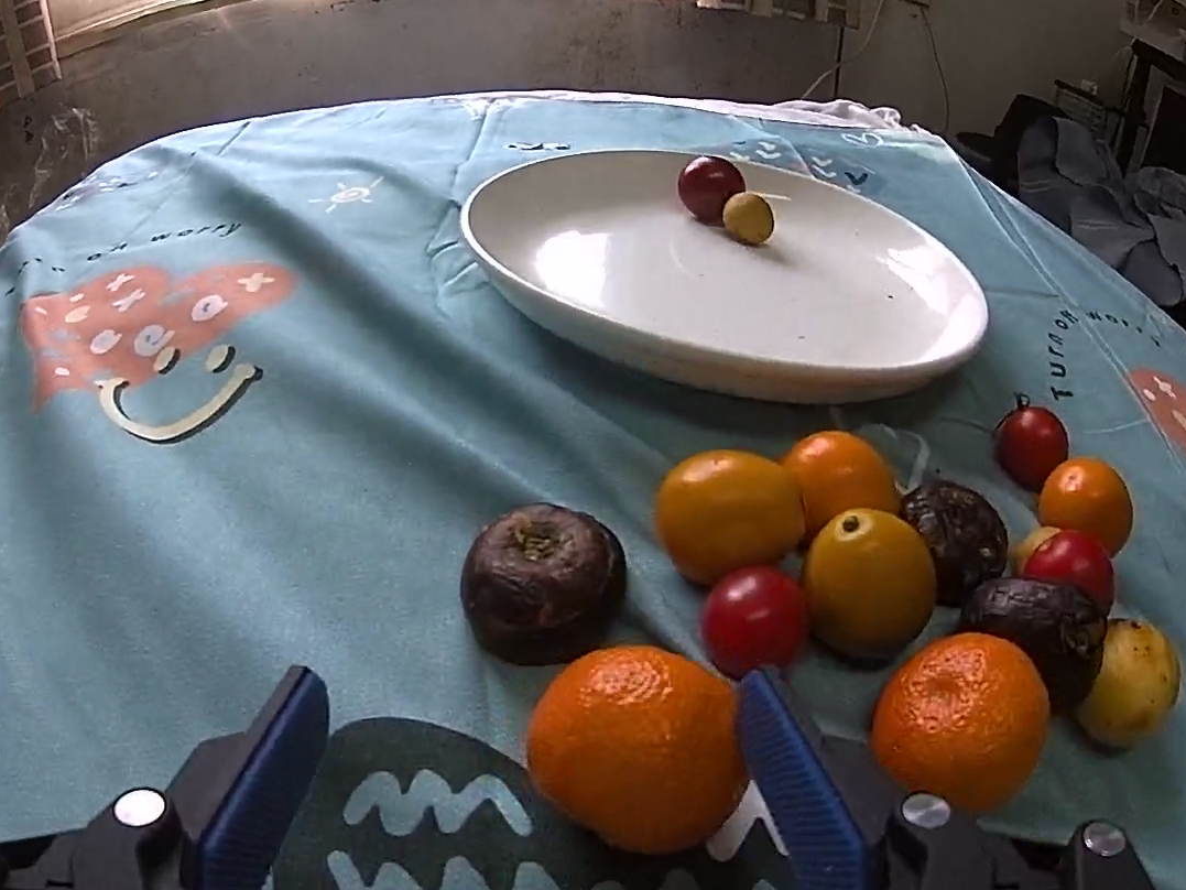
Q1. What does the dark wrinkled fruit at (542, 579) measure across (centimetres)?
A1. 4.0 cm

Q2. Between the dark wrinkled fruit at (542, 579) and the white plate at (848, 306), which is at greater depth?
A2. the white plate

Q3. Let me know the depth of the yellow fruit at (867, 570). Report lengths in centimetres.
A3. 15.1 cm

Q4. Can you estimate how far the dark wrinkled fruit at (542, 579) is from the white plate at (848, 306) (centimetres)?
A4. 23.3 cm

